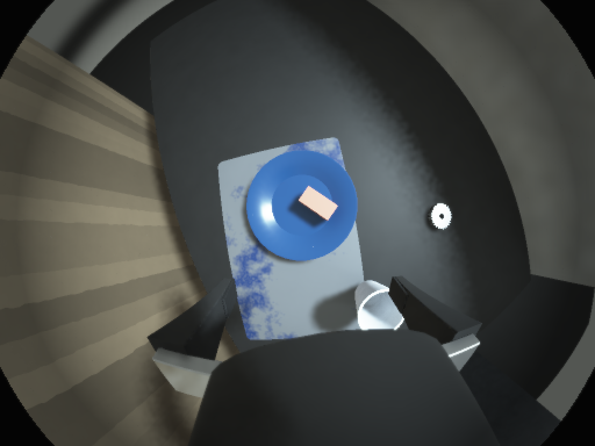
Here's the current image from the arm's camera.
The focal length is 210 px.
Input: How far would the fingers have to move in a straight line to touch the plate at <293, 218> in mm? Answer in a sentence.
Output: Distance is 235 mm.
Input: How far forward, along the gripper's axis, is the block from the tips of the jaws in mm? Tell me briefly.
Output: Estimated 206 mm.
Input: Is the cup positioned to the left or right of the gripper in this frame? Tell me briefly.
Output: Right, judging by the image.
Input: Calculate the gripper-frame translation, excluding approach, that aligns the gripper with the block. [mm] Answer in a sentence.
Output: The offset is 21 mm right and 2 mm up.
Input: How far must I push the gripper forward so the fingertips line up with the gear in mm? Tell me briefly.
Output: 199 mm.
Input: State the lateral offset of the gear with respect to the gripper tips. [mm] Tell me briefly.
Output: Just about 247 mm right.
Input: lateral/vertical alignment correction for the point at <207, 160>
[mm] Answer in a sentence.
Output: Jog 182 mm left and 72 mm up.
